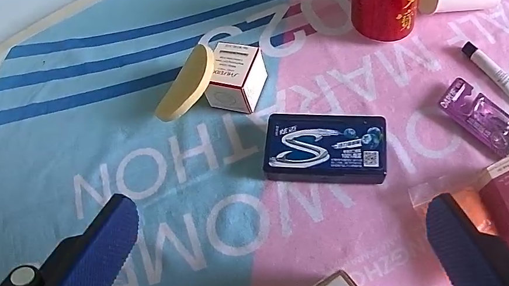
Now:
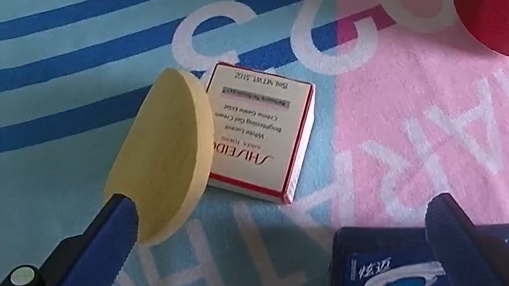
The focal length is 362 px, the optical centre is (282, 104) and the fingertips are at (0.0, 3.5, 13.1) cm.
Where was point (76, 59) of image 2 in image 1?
[141, 55]
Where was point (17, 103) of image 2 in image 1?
[100, 78]
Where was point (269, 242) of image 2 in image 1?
[239, 132]
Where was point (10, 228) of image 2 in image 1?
[87, 142]
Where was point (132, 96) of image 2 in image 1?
[174, 70]
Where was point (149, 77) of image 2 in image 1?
[184, 60]
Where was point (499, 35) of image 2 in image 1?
[372, 29]
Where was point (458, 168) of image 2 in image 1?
[346, 98]
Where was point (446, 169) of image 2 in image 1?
[338, 98]
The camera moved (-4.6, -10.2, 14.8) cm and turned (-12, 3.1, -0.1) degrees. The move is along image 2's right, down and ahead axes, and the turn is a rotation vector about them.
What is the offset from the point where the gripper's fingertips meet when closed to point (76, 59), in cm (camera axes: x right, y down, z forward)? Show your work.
Match in image 1: (141, 55)
Lens distortion: large, but it mostly cancels out here
Without the rotation = (141, 55) rotated by (12, -3.1, 0.1) degrees = (110, -28)
Parallax in y = -28 − 59 = -87 px
Pixels from centre = -28 − 104 = -132 px
Depth = (focal length × move down − pixels from centre × move ahead) ÷ parallax = (362 × (-10.2) − (-132) × 14.8) ÷ (-87) = (-3692.4 − (-1953.6)) ÷ (-87) = -1738.8 ÷ (-87) = 20.0 cm
Right of the camera ≈ -12.9 cm
Down from the camera ≈ -2.8 cm
From the fingertips = (right, down, depth) − fingertips = (-12.9, -2.8, 20.0) − (0.0, 3.5, 13.1) = (-12.9, -6.3, 6.9) cm
Between the fingers? no
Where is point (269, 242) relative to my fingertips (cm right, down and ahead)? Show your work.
Match in image 1: (239, 132)
Lens distortion: small
Without the rotation = (239, 132) rotated by (12, -3.1, 0.1) degrees = (219, 56)
Parallax in y = 56 − 242 = -186 px
Pixels from centre = 56 − 104 = -48 px
Depth = (focal length × move down − pixels from centre × move ahead) ÷ parallax = (362 × (-10.2) − (-48) × 14.8) ÷ (-186) = (-3692.4 − (-710.4)) ÷ (-186) = -2982 ÷ (-186) = 16.0 cm
Right of the camera ≈ -0.6 cm
Down from the camera ≈ 6.5 cm
From the fingertips = (right, down, depth) − fingertips = (-0.6, 6.5, 16.0) − (0.0, 3.5, 13.1) = (-0.6, 3.0, 2.9) cm
Between the fingers? no
